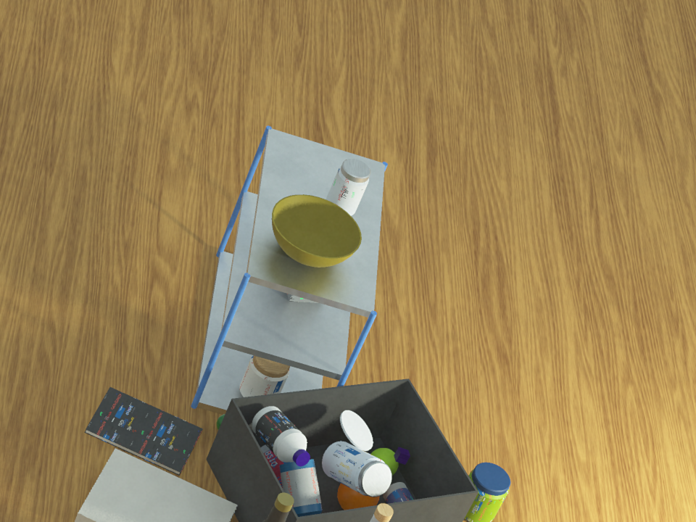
closest between the bottle seen at <280, 436> and pixel <546, 243> ... the bottle seen at <280, 436>
depth gap pixel <30, 45> vs the book seen at <143, 431> ... 2.7 ft
estimated depth of the jar seen at <489, 491> ... 14.0 ft
depth at pixel <112, 425> ... 13.7 ft
the jar seen at <489, 491> ↔ the book seen at <143, 431> distance ... 2.2 ft
shallower of pixel <516, 269> and pixel <197, 399> ... pixel <197, 399>
straight-line distance pixel <516, 269> to the bottle seen at <280, 436> ... 3.6 ft
pixel <235, 222> range from camera ... 15.7 ft
